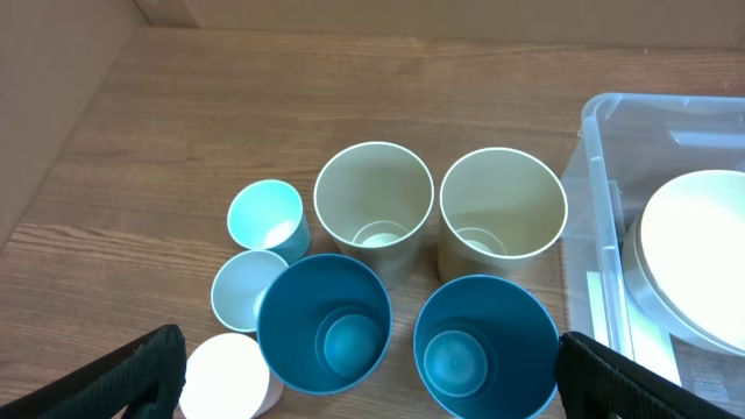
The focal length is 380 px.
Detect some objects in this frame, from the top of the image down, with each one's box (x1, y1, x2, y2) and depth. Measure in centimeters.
clear plastic bin: [562, 93, 745, 417], 38.8 cm
beige cup: [314, 142, 434, 289], 38.8 cm
beige cup: [438, 148, 568, 282], 36.7 cm
white bowl: [623, 170, 745, 356], 33.4 cm
light blue cup: [227, 179, 311, 263], 41.8 cm
white cup: [211, 250, 288, 333], 38.0 cm
blue cup: [257, 254, 392, 396], 37.0 cm
blue cup: [414, 275, 559, 419], 35.3 cm
white cup: [179, 333, 284, 419], 30.8 cm

